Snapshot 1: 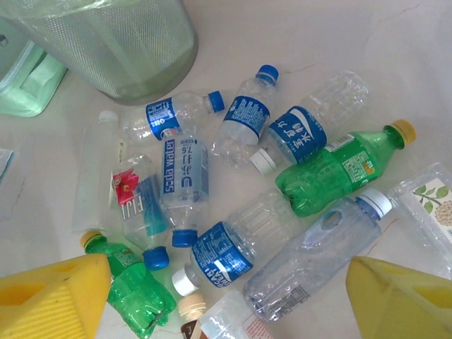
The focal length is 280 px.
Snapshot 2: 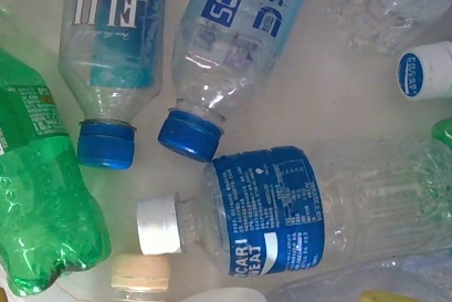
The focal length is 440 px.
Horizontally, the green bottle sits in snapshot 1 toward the right.
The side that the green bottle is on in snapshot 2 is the left.
